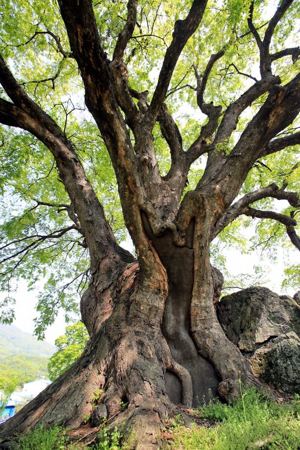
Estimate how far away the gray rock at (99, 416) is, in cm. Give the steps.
Edge pixels: (90, 423), (106, 407)
Physical size ≈ 23.0 cm
Apparent size = √((106 - 90)² + (423 - 407)²) = 23 px
Focal length ≈ 220 px
Distance = focal length · physical size / apparent size = 220 · 23.0 / 23 = 220.0 cm
